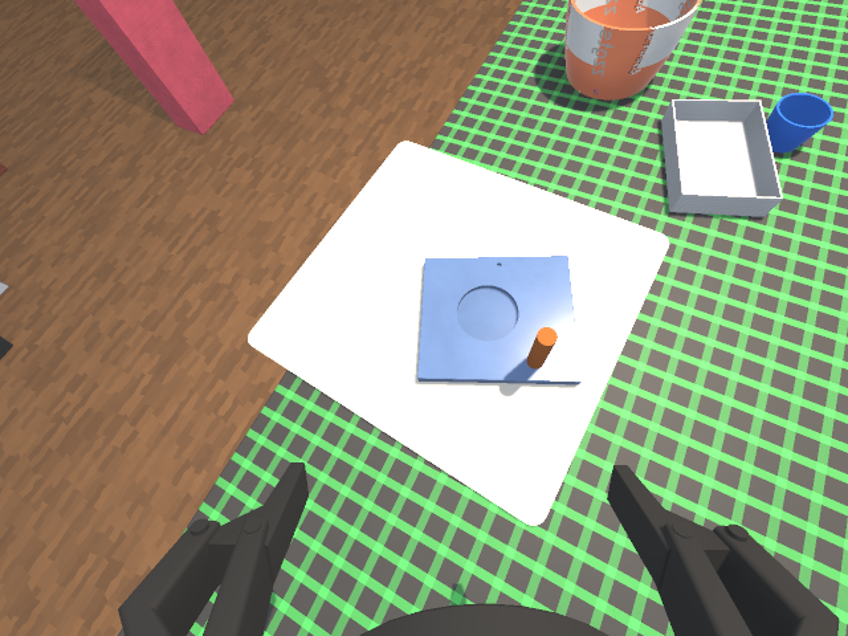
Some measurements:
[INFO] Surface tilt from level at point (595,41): 86 deg
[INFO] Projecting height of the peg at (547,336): 6 centimeters
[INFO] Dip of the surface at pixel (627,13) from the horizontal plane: 78 deg
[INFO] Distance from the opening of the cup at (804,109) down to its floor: 3 centimeters
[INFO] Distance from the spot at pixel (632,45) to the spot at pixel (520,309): 28 centimeters
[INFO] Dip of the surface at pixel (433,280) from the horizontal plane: 0 deg
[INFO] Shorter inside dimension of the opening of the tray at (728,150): 8 centimeters
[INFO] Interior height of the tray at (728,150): 2 centimeters
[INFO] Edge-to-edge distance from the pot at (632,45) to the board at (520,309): 21 centimeters
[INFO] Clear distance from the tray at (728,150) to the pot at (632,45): 4 centimeters
